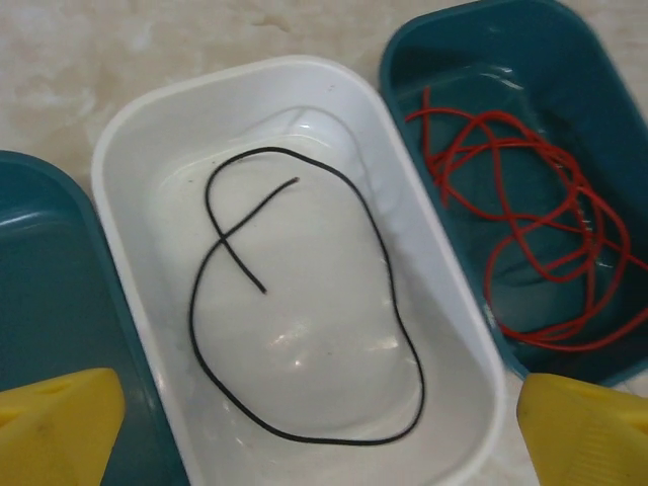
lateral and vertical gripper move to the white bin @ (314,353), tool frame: 0.4 cm to the left, 10.3 cm down.
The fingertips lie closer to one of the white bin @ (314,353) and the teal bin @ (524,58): the white bin.
